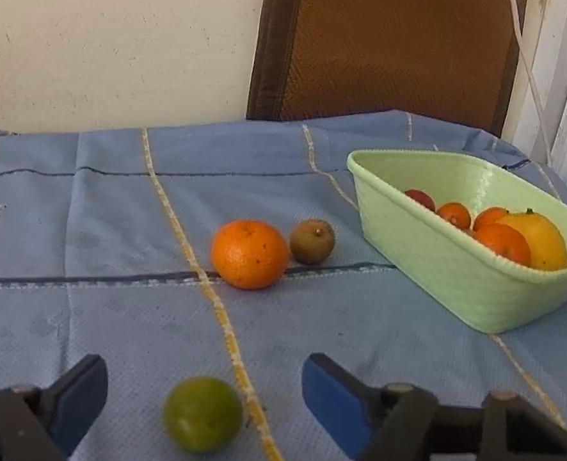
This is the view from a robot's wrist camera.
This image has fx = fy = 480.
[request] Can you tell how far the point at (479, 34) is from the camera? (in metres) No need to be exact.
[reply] 0.54 m
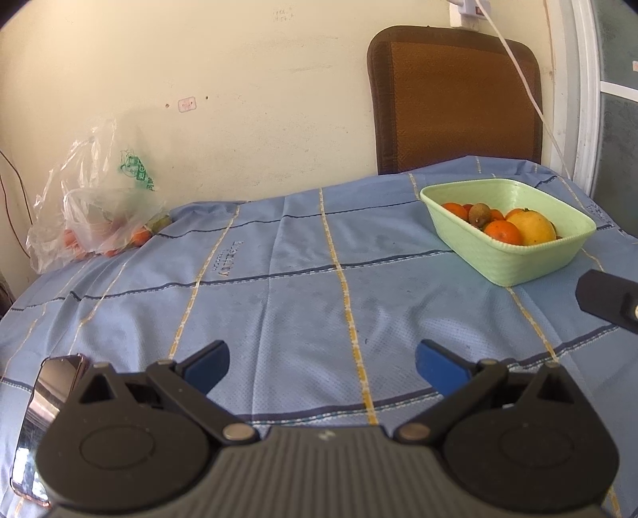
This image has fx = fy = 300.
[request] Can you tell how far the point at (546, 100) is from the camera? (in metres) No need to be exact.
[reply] 0.43 m
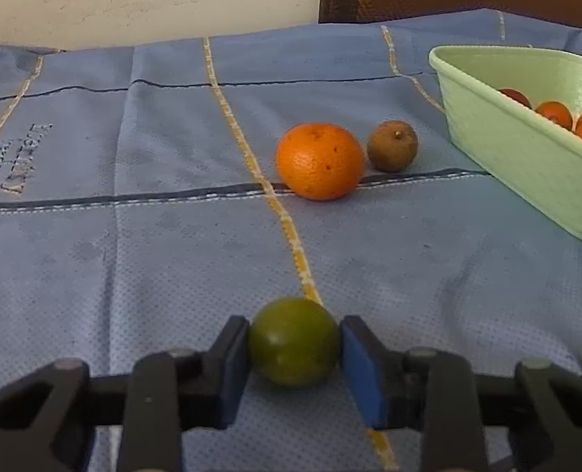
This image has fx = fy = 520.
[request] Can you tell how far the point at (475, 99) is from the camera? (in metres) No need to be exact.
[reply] 0.26 m
